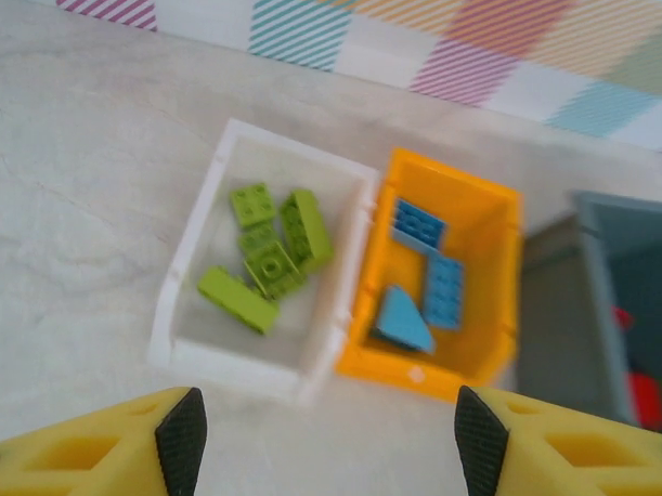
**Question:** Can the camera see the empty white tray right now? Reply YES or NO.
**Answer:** NO

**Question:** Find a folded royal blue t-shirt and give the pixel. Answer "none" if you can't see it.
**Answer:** none

**Question:** Depth order question: does pixel (354, 28) come after the white tray near (237, 362) going away from the camera? Reply YES or NO. Answer "none" if you can't see it.
**Answer:** YES

**Question:** Pixel (28, 90) is less than 20 inches from camera, true? Reply YES or NO.
**Answer:** YES

**Question:** In this image, which is closer: pixel (207, 127) or pixel (195, 363)?
**Answer:** pixel (195, 363)

**Question:** Find the orange bin. Give the pixel, then the depth in inches. Answer "none" if you can't see it.
**Answer:** (420, 373), 13 inches

